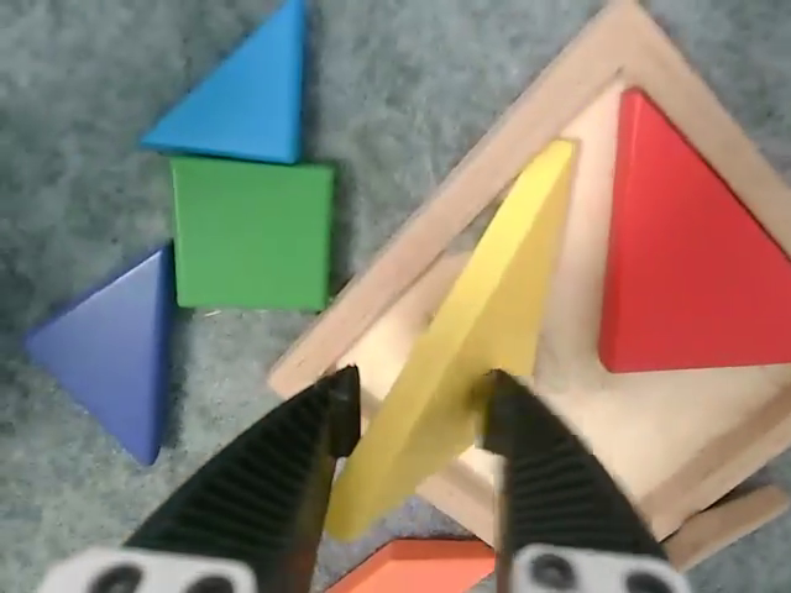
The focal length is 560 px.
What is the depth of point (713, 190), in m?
0.126
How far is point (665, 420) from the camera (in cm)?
15.8
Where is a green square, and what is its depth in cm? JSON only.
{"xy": [250, 234], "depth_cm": 12.8}
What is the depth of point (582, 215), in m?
0.135
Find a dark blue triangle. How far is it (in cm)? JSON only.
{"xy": [113, 347], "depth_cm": 14.0}
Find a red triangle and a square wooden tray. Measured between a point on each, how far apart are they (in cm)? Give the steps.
Red triangle: at (680, 260), depth ~ 13.2 cm
Square wooden tray: at (470, 199), depth ~ 12.9 cm
Offset across the image ~ 5.2 cm
Depth offset = 13.2 - 12.9 = 0.3 cm
Distance = sqrt(offset across the image**2 + depth offset**2) = sqrt(5.2**2 + 0.3**2) = 5.2 cm
